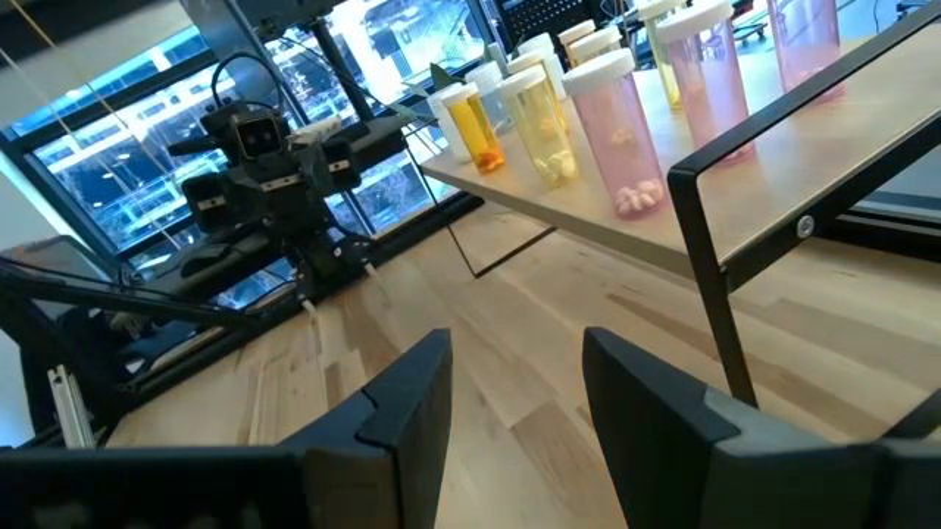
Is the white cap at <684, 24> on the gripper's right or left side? Right.
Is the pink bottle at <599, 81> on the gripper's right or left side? Right.
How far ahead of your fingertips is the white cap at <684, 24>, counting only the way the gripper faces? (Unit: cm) 12.6 centimeters.
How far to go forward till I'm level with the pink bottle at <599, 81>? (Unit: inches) 4.2 inches.
